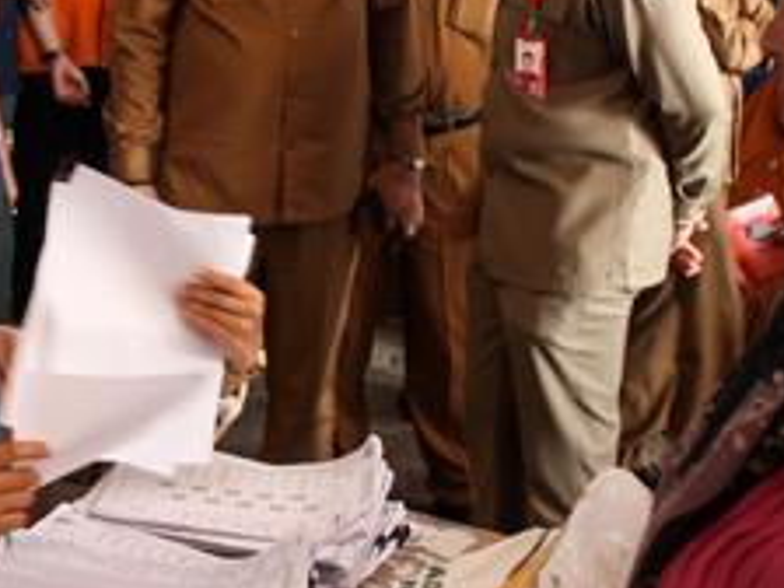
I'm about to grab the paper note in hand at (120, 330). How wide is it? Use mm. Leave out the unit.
200
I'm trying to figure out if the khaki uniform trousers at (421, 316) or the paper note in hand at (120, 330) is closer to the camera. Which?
paper note in hand
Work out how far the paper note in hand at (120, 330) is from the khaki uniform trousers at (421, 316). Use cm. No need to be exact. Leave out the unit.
197
